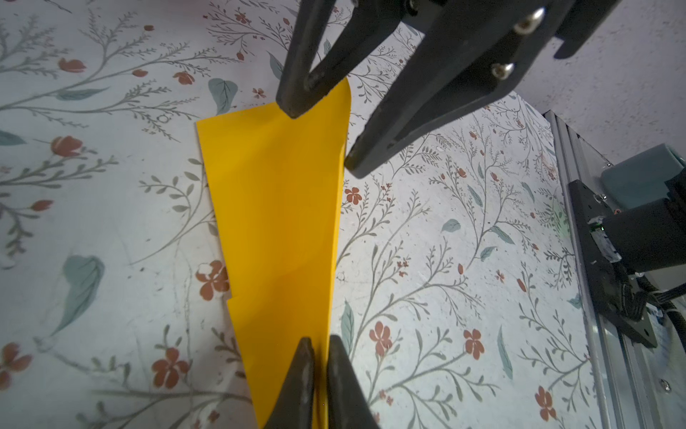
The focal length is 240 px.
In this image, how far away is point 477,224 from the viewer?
0.721 ft

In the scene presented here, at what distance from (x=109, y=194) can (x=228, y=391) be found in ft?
0.33

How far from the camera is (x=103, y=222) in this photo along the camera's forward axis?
11.0 centimetres

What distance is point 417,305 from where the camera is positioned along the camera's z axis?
156 millimetres

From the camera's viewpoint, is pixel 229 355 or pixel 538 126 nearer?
pixel 229 355

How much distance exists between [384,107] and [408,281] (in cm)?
11.9

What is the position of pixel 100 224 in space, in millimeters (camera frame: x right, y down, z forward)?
(-101, 5, 109)

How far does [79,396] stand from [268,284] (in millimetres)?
74

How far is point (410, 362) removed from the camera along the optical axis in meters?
0.14

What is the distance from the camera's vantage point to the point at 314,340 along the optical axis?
0.09m

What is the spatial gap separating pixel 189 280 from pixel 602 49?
26.20 inches

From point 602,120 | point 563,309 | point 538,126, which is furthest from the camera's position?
point 602,120

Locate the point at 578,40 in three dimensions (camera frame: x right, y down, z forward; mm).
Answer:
(94, -58, 88)

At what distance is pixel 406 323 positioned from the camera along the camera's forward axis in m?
0.15

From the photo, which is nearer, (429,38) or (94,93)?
(429,38)

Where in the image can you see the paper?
(278, 222)

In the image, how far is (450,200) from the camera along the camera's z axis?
220 millimetres

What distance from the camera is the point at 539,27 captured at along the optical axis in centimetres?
7.4
